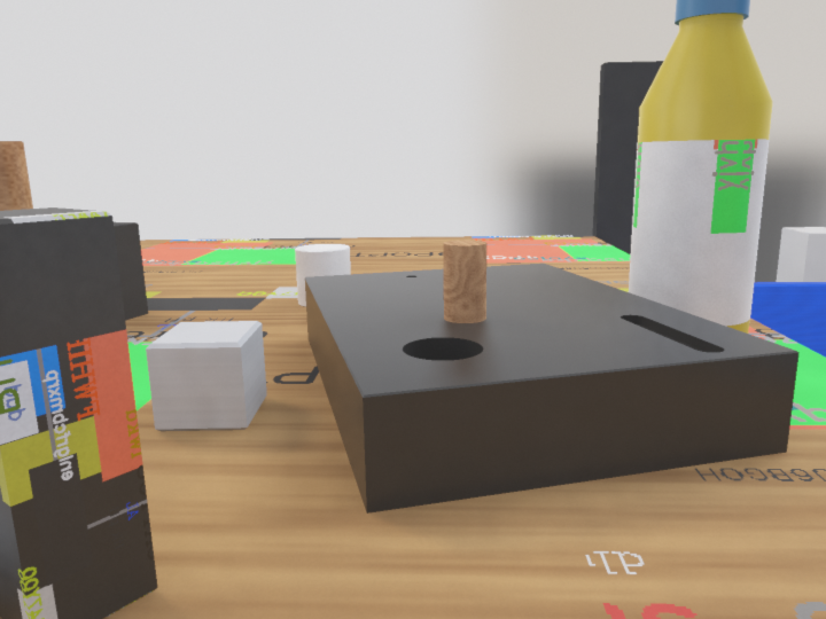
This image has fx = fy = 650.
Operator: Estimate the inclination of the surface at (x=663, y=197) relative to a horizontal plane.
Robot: 90 deg
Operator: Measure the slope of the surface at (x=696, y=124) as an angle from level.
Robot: 90 deg
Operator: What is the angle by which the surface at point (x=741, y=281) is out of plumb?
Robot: 0 deg
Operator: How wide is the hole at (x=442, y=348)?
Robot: 2.5 cm
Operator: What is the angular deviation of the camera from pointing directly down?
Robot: 77 deg
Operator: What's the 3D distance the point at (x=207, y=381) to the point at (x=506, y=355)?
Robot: 10.1 cm
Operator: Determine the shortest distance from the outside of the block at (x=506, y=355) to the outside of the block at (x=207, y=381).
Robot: 2.3 cm
